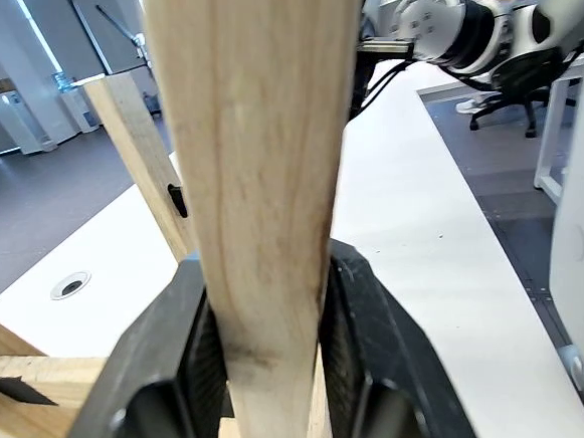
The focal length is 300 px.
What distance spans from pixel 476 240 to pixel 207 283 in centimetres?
34.6

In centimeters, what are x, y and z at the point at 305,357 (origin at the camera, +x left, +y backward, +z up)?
(-0.3, -6.8, -3.2)

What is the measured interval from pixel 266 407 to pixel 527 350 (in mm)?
249

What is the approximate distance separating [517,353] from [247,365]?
0.256 metres

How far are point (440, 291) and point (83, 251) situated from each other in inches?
21.79

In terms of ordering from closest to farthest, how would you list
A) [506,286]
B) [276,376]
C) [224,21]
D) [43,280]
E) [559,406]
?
[224,21], [276,376], [559,406], [506,286], [43,280]

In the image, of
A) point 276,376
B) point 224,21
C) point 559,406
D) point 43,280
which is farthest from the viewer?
point 43,280

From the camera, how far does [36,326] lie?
1.265ft

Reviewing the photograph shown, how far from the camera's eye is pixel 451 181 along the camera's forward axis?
434 mm

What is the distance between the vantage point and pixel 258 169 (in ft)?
0.173

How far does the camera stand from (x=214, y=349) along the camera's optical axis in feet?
0.208

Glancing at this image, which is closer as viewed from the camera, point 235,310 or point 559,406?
point 235,310

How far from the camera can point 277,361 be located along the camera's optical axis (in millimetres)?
69

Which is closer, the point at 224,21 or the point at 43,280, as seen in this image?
the point at 224,21

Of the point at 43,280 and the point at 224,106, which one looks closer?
the point at 224,106

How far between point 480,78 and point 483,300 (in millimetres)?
244

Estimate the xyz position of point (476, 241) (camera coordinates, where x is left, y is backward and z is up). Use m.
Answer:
(-0.198, -0.332, -0.025)

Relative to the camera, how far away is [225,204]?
55 mm

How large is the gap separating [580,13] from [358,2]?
33.4 cm

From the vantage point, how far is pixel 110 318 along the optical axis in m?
0.370

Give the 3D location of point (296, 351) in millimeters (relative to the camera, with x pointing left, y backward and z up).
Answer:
(-1, -67, -30)

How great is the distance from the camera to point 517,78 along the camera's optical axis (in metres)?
0.329

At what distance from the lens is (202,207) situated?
2.19 inches
